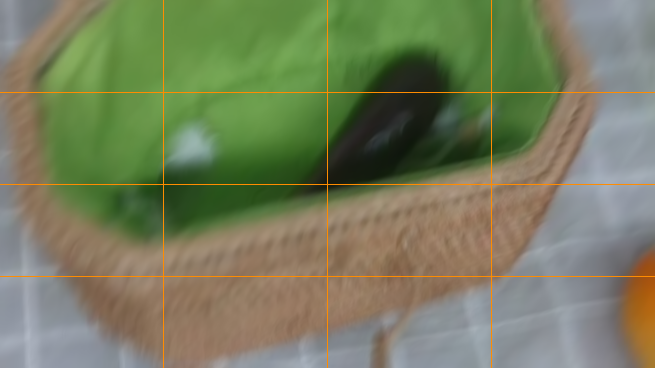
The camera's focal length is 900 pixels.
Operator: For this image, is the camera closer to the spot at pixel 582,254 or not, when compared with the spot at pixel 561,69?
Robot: Nope.
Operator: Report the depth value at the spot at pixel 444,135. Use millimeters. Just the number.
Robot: 504
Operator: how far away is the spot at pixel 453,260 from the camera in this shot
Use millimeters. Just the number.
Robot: 452
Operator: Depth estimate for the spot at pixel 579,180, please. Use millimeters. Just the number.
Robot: 535
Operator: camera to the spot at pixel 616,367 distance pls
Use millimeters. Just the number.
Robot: 482
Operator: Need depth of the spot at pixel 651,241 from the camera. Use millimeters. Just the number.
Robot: 516
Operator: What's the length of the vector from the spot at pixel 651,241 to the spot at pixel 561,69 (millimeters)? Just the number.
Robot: 147
